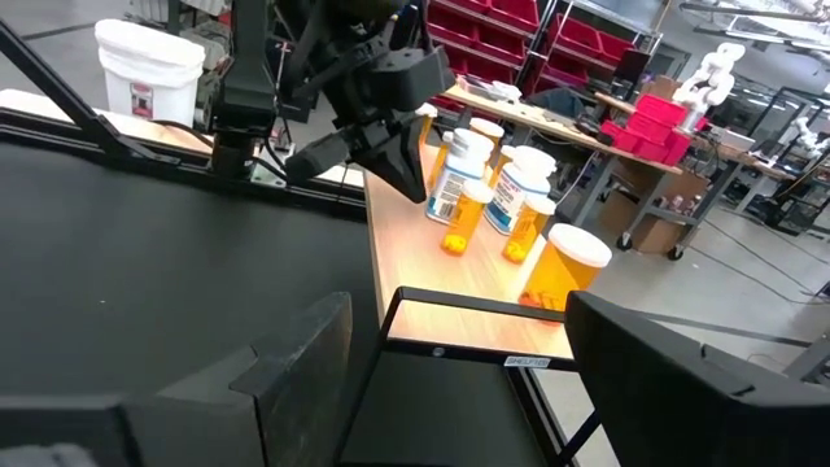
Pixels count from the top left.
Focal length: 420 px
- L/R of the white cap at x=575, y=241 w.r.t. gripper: Right
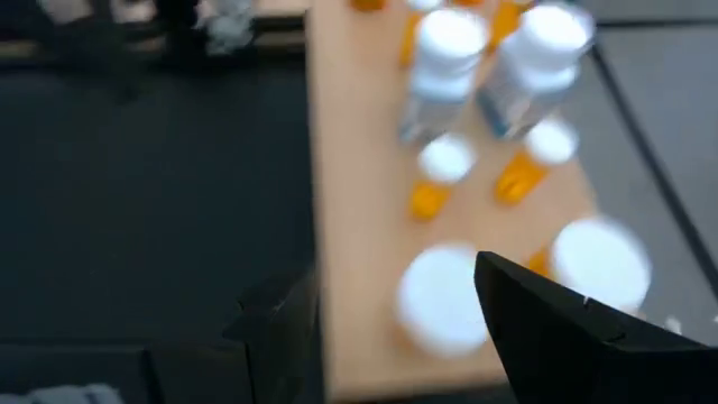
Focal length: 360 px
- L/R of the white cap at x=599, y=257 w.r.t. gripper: Right
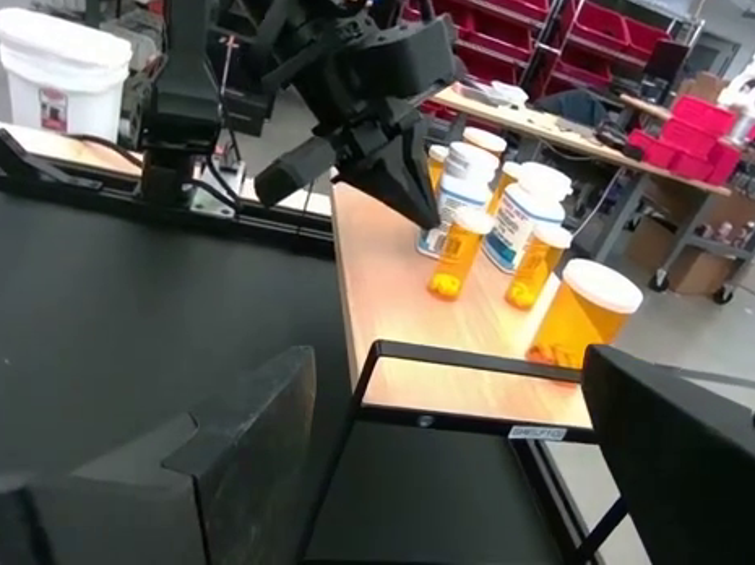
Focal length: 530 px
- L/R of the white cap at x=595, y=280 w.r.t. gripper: Right
